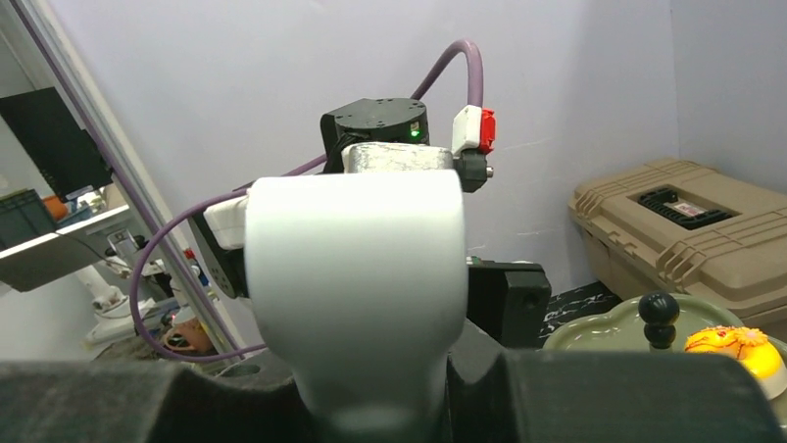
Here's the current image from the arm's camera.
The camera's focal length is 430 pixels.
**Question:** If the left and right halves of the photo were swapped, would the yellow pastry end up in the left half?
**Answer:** yes

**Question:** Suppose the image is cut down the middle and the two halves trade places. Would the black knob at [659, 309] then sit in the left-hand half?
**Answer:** yes

